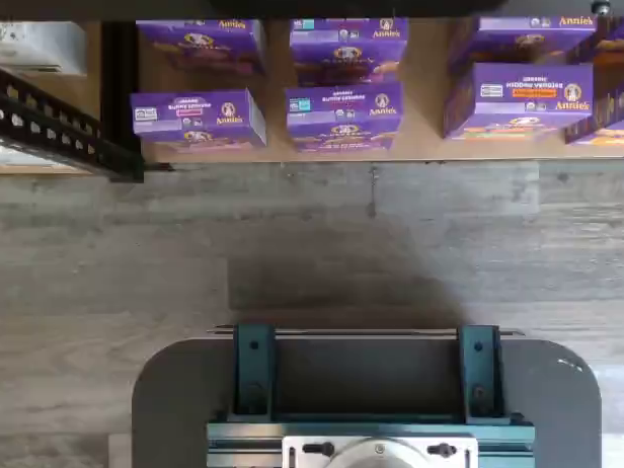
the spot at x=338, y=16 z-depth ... 33.3 cm
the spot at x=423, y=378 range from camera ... 65.9 cm
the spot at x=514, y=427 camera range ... 58.7 cm
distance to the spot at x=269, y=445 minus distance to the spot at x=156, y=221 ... -40.8 cm
